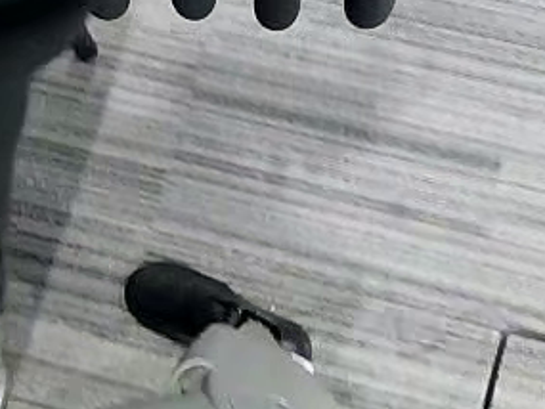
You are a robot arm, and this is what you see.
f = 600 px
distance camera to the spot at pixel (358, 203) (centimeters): 62.4
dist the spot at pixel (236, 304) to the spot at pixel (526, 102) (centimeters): 37.0
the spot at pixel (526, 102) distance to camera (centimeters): 64.7
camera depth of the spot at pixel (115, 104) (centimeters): 62.9
